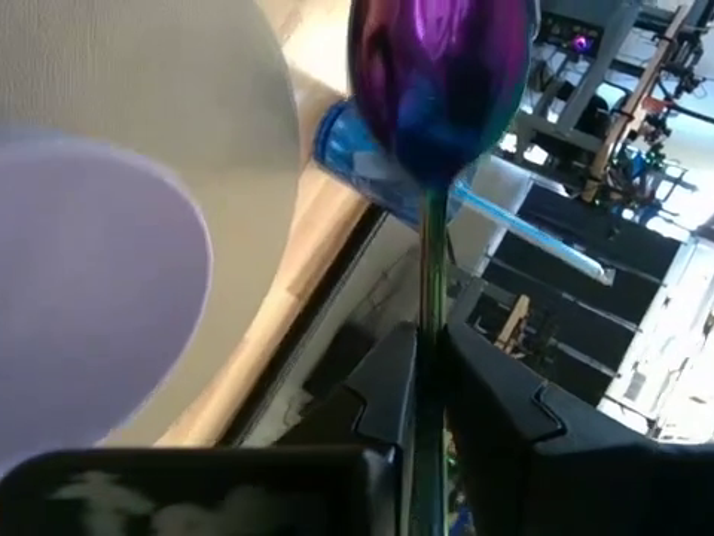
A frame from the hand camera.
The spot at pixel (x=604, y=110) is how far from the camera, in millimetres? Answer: 3109mm
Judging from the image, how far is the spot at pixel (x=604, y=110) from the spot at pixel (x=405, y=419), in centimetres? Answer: 362.1cm
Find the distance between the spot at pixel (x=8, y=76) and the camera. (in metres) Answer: 0.204m
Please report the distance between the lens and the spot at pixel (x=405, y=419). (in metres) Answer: 0.067m
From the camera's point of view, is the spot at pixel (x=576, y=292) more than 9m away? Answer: nope
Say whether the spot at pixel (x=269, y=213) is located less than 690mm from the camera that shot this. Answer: yep
